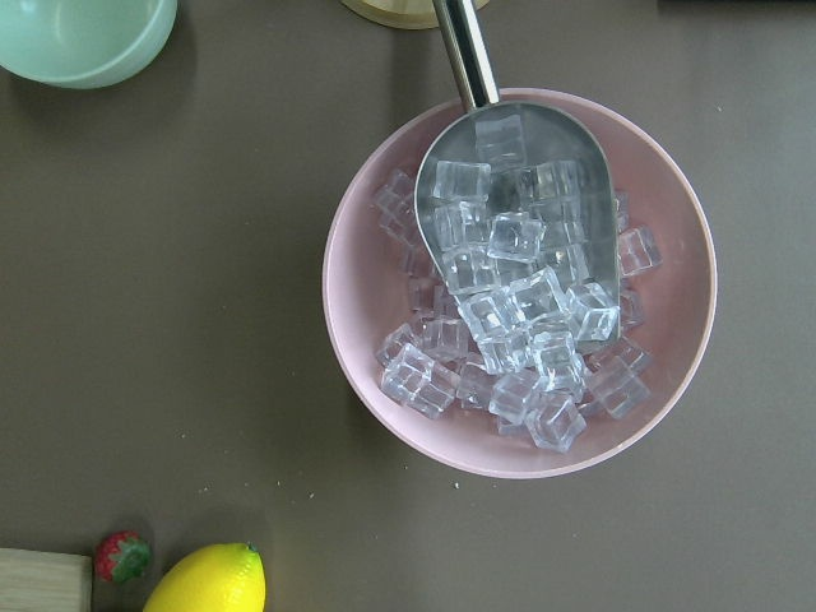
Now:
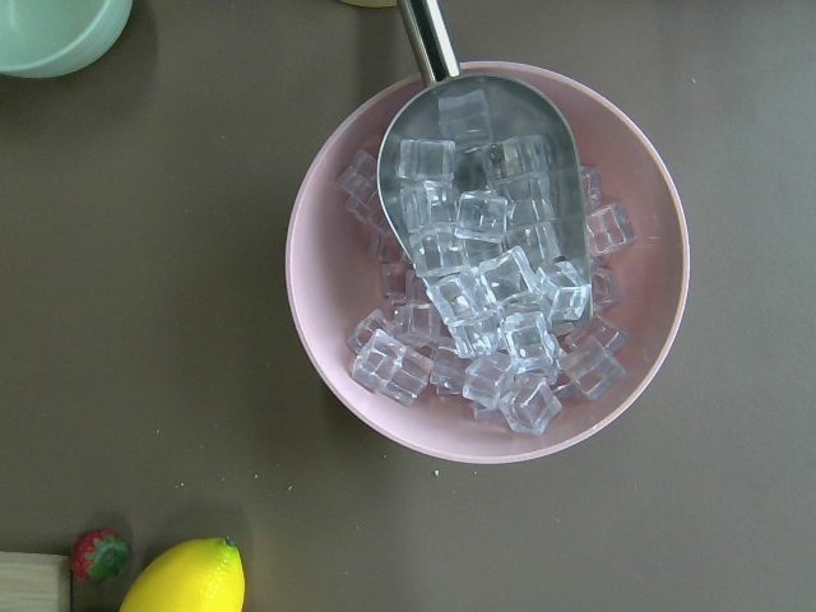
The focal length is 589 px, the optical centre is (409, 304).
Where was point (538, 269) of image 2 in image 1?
[568, 290]
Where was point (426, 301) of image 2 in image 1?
[455, 317]
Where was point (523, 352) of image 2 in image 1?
[551, 370]
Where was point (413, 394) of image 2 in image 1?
[439, 408]
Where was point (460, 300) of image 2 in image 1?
[491, 317]
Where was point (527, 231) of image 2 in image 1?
[557, 252]
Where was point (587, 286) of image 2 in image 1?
[615, 308]
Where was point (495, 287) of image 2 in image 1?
[526, 307]
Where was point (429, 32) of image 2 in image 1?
[470, 59]
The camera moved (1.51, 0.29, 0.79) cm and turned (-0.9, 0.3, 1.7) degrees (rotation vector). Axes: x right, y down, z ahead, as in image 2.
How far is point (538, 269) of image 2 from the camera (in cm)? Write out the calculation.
Match in image 1: (568, 290)
Lens distortion: small
Corrected for the turn = (568, 290) rotated by (0.9, -0.3, -1.7) degrees = (564, 276)
Disparity in x = 564 - 538 = 26 px
Pixels from centre = 564 - 409 = 155 px
Depth = (focal length * move right - pixels from centre * move ahead) / disparity = (589 * 1.51 - 155 * 0.79) / 26 = (889.39 - 122.45) / 26 = 766.94 / 26 = 29.5 cm
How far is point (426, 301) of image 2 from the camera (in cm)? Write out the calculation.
Match in image 1: (455, 317)
Lens distortion: small
Corrected for the turn = (455, 317) rotated by (0.9, -0.3, -1.7) degrees = (452, 306)
Disparity in x = 452 - 426 = 26 px
Pixels from centre = 452 - 409 = 43 px
Depth = (focal length * move right - pixels from centre * move ahead) / disparity = (589 * 1.51 - 43 * 0.79) / 26 = (889.39 - 33.97) / 26 = 855.42 / 26 = 32.9 cm
